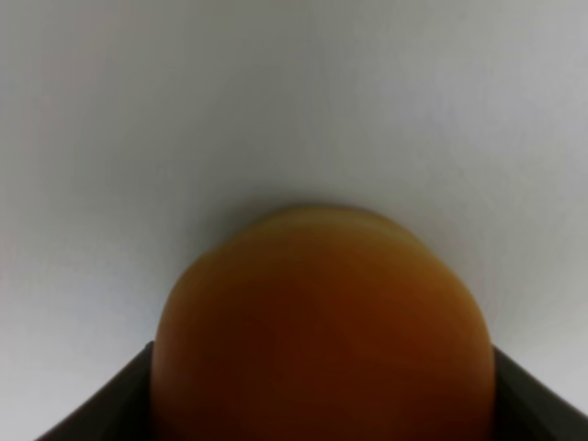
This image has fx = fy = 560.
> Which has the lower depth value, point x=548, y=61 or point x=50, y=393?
Point x=548, y=61
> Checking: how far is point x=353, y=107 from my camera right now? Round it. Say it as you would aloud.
Five inches
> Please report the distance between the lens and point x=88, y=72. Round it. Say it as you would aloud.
Five inches
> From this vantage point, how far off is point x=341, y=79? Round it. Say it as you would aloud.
Five inches
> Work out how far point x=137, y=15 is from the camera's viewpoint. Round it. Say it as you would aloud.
Four inches
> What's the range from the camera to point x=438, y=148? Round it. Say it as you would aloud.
Five inches
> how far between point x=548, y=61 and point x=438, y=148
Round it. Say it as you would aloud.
One inch
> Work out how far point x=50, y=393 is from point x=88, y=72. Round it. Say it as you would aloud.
Four inches
